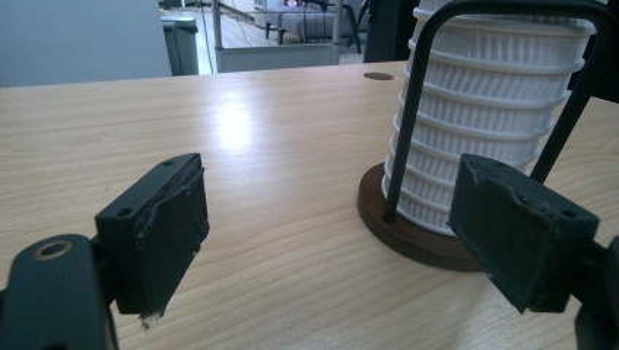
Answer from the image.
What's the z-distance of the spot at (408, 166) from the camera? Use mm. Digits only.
175
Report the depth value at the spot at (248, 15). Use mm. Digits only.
3487
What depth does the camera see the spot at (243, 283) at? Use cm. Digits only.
15.9
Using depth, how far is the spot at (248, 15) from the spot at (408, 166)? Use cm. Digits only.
382.2
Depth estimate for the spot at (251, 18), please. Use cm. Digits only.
348.5
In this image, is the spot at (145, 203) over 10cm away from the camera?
no
